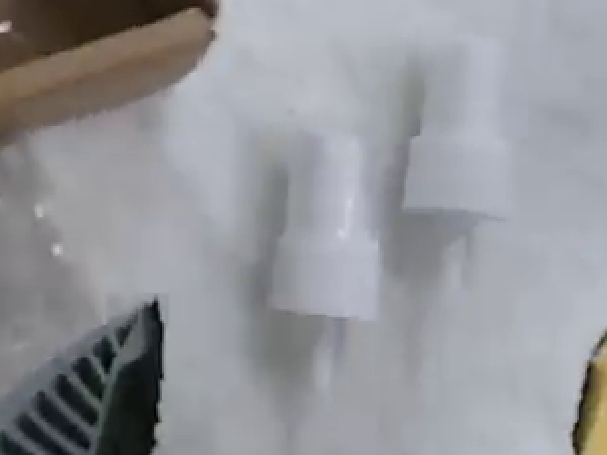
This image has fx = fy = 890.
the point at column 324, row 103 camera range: 18.4 cm
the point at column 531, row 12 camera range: 19.6 cm
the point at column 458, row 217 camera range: 19.6 cm
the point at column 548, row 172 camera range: 20.1 cm
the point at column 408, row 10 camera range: 18.8 cm
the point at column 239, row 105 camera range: 17.9 cm
